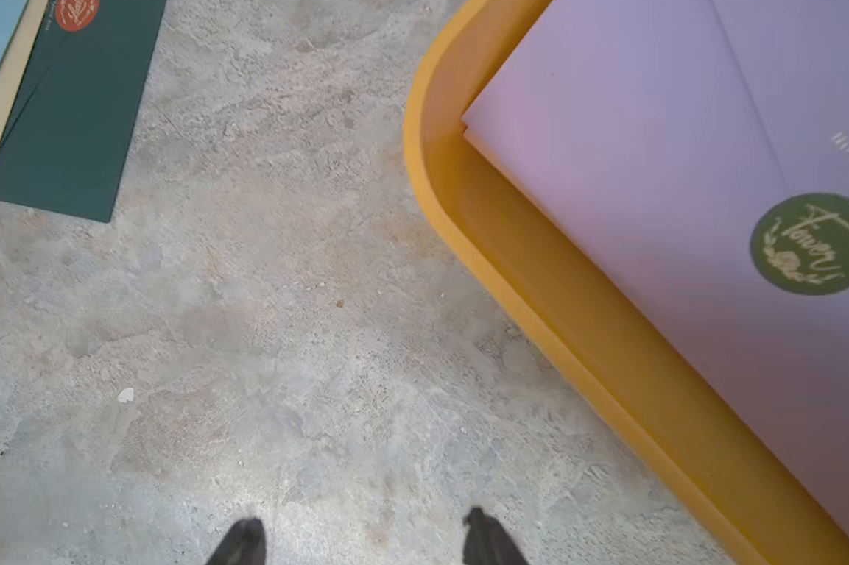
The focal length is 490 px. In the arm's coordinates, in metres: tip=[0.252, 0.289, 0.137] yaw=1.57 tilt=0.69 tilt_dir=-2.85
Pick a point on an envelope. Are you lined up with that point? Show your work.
Envelope: at (792, 140)
Spot straight below the gripper: (431, 440)
Gap right in the image ≈ 0.112 m
Gap up in the image ≈ 0.091 m
Image right, in the arm's axes = (cos(yaw), sin(yaw)) = (cos(1.57), sin(1.57)) = (0.001, 1.000)
Image up, in the arm's axes = (-sin(yaw), cos(yaw)) = (-1.000, 0.001)
Move = gap right × image right + gap up × image up = 0.112 × (0.001, 1.000) + 0.091 × (-1.000, 0.001) = (-0.091, 0.112) m
Goal = tip + move = (0.252, 0.289) + (-0.091, 0.112) = (0.161, 0.401) m
Length of the move = √((-0.091)² + 0.112²) = 0.144 m
Lined up (within 0.02 m)? 0.144 ≥ 0.02, so no
